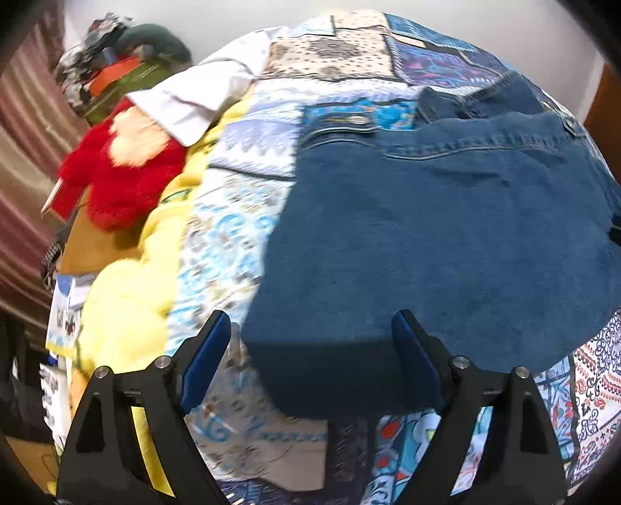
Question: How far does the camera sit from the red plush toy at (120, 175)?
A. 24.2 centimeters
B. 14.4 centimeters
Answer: A

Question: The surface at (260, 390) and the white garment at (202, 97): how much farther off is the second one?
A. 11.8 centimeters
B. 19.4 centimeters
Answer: B

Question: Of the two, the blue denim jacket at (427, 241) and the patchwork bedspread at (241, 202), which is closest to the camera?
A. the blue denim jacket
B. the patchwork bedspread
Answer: A

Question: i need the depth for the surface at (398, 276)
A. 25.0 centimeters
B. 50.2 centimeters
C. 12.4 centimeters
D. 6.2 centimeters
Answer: C

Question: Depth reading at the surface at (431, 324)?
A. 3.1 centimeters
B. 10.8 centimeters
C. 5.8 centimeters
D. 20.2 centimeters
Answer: B

